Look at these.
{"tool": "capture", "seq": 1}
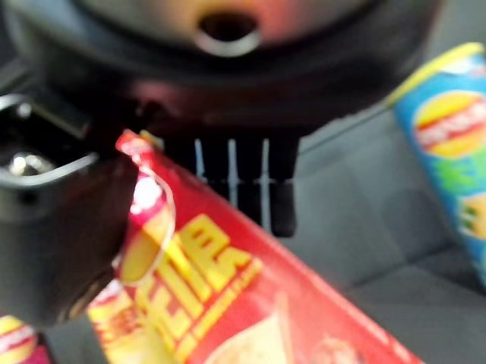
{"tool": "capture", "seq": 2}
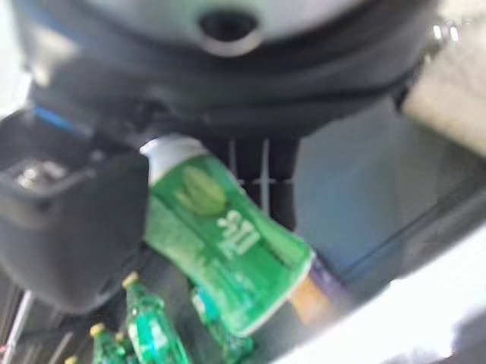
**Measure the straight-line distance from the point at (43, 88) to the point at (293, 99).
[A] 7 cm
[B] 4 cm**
[A]

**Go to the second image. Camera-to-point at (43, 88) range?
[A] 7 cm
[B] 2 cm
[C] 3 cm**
[A]

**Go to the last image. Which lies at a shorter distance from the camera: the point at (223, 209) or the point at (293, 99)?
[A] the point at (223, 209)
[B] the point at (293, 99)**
[B]

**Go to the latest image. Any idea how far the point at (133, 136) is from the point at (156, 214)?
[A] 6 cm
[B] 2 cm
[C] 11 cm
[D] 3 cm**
[D]

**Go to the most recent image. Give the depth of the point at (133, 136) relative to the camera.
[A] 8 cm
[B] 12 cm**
[A]

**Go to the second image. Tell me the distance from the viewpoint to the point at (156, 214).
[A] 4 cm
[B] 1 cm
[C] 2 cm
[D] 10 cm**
[D]

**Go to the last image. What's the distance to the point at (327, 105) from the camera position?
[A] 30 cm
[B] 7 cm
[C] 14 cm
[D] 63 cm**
[B]

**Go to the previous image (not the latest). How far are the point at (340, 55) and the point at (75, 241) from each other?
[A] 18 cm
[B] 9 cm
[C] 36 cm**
[B]

